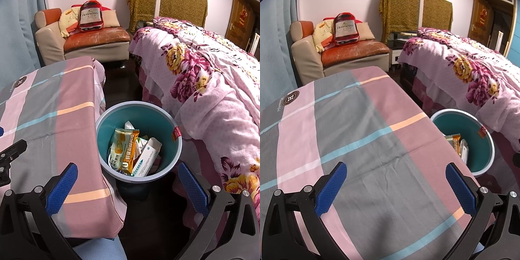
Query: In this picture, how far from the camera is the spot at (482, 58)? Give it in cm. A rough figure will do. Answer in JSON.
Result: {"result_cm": 43}
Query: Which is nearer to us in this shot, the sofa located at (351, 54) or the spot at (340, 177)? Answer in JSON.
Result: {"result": "spot at (340, 177)"}
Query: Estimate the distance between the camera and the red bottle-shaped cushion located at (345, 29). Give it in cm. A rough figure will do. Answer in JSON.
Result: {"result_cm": 92}
